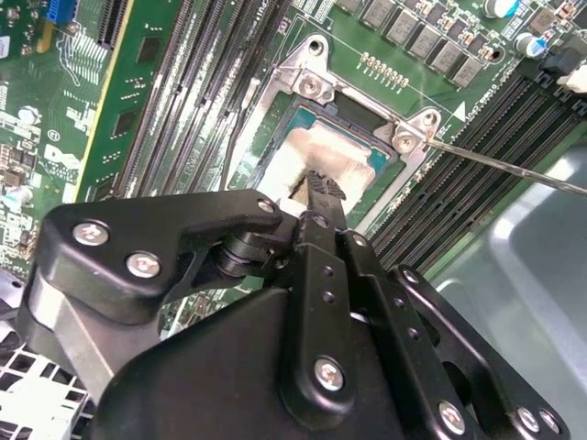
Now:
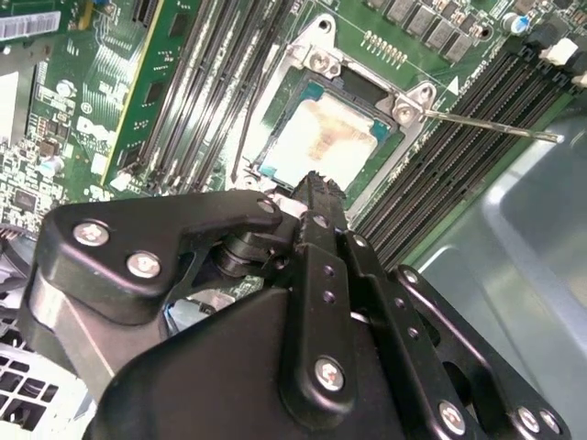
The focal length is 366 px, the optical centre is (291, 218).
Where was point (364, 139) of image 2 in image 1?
[361, 170]
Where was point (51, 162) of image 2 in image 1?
[18, 192]
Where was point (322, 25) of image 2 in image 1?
[313, 46]
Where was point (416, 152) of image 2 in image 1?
[418, 182]
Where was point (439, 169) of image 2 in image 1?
[444, 200]
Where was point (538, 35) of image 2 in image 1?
[558, 60]
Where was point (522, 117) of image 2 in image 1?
[536, 145]
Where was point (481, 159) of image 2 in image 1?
[489, 189]
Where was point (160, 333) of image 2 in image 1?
on the gripper
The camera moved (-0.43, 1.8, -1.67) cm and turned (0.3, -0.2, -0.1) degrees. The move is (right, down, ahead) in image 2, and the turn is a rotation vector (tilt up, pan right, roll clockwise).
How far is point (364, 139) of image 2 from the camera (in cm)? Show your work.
In image 1: (361, 170)
Lens distortion: small
With the camera's turn undone = (361, 170) rotated by (-0.3, 0.2, 0.1) degrees = (362, 172)
Shift in y = 172 - 139 = 33 px
Pixels from centre = 172 - 218 = -46 px
Depth = (focal length * move down - pixels from centre * move ahead) / shift = (366 * 1.8 - (-46) * (-1.67)) / 33 = (658.8 - 76.82) / 33 = 581.98 / 33 = 17.6 cm
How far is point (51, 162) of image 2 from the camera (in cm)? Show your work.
In image 1: (18, 192)
Lens distortion: small
With the camera's turn undone = (18, 192) rotated by (-0.3, 0.2, 0.1) degrees = (20, 194)
Shift in y = 194 - 162 = 32 px
Pixels from centre = 194 - 218 = -24 px
Depth = (focal length * move down - pixels from centre * move ahead) / shift = (366 * 1.8 - (-24) * (-1.67)) / 32 = (658.8 - 40.08) / 32 = 618.72 / 32 = 19.3 cm
